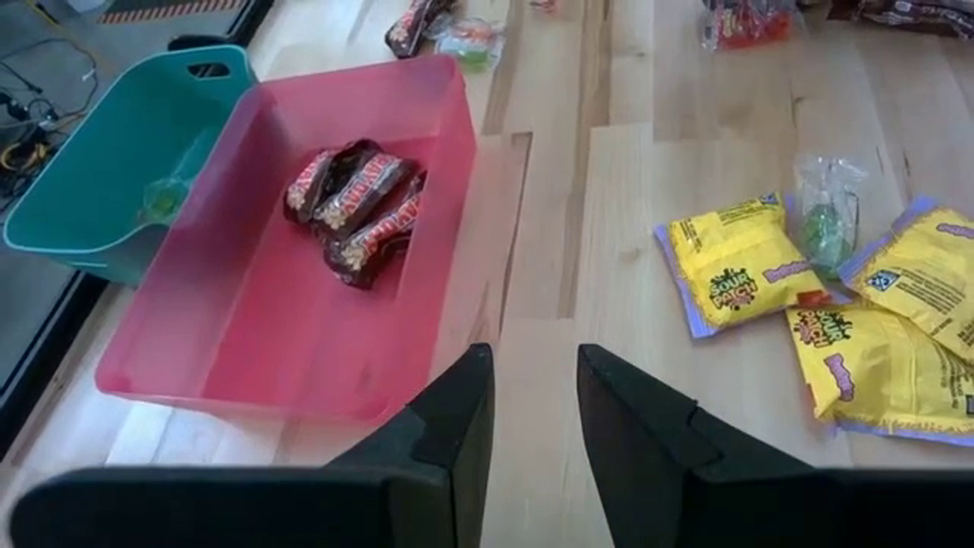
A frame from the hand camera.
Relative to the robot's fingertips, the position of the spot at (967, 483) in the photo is lower.
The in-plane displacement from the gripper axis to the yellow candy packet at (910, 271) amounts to 7.6 in to the right and 0.9 in down.
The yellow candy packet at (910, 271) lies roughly 9.2 in from the fingertips.
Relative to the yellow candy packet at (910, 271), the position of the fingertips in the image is lower.
